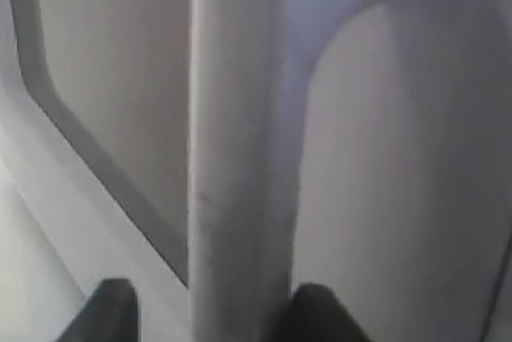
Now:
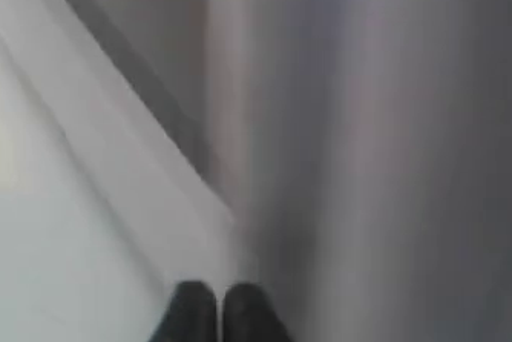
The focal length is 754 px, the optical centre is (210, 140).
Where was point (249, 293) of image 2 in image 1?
on the gripper
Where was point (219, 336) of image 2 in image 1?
on the gripper
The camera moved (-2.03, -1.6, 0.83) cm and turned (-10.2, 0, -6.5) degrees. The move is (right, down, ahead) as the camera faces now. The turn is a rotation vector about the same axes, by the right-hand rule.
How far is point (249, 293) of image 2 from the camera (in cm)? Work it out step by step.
Match in image 1: it moves with the camera, so can't triangulate
Depth ≈ 11.0 cm
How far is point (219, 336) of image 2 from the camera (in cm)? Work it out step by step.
Match in image 1: it moves with the camera, so can't triangulate
Depth ≈ 10.0 cm
